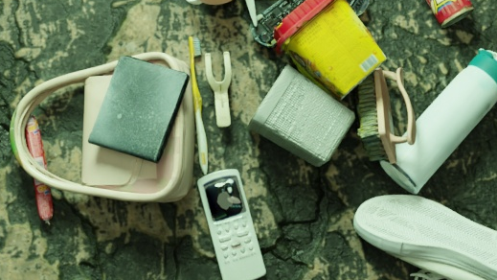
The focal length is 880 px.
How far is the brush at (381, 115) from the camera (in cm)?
117.1
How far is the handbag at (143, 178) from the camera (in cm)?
114.2
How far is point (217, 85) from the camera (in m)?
1.16
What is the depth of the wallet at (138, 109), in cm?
110.0
